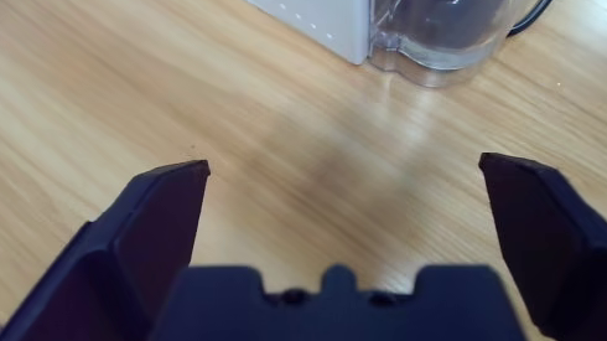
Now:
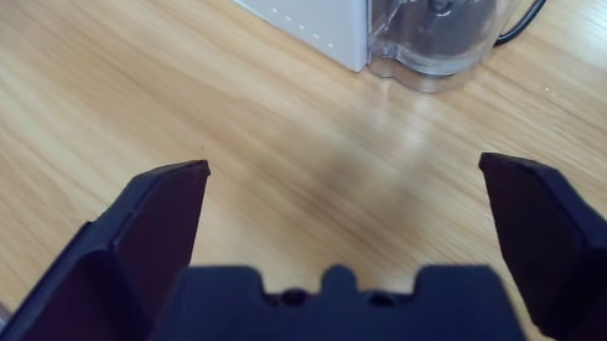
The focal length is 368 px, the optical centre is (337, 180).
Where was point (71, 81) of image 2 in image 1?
[51, 73]
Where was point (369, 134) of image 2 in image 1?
[370, 132]
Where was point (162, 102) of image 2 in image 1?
[149, 96]
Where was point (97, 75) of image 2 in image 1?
[79, 66]
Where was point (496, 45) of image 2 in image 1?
[507, 37]
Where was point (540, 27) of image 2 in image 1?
[553, 17]
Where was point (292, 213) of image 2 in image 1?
[289, 216]
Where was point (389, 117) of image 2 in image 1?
[391, 113]
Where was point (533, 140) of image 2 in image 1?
[543, 139]
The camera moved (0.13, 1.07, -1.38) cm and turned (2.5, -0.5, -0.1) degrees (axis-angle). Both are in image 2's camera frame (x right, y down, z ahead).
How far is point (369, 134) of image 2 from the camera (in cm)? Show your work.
Match in image 1: (370, 132)
Lens distortion: small
Without the rotation = (370, 132) rotated by (-2.5, 0.5, 0.1) degrees = (373, 148)
Shift in y = 148 - 134 = 14 px
Pixels from centre = 148 - 180 = -32 px
Depth = (focal length × move down - pixels from centre × move ahead) / shift = (368 × 1.07 - (-32) × (-1.38)) / 14 = (393.76 - 44.16) / 14 = 349.6 / 14 = 25.0 cm
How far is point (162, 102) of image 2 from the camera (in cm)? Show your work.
Match in image 1: (149, 96)
Lens distortion: small
Without the rotation = (149, 96) rotated by (-2.5, 0.5, 0.1) degrees = (155, 113)
Shift in y = 113 - 102 = 11 px
Pixels from centre = 113 - 180 = -67 px
Depth = (focal length × move down - pixels from centre × move ahead) / shift = (368 × 1.07 - (-67) × (-1.38)) / 11 = (393.76 - 92.46) / 11 = 301.3 / 11 = 27.4 cm
